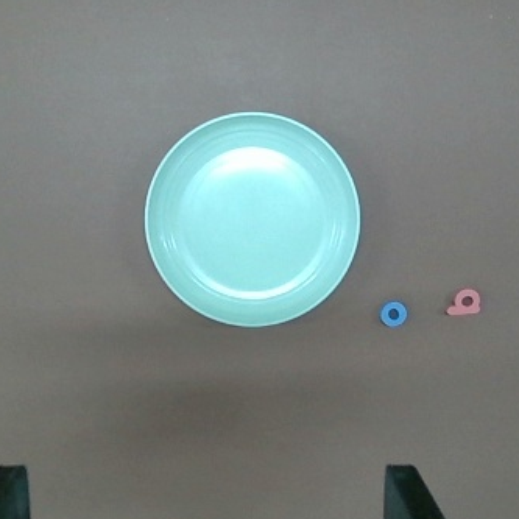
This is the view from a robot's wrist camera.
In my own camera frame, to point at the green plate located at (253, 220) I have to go up.
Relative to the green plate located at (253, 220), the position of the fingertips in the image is lower.
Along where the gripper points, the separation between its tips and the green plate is 42 centimetres.
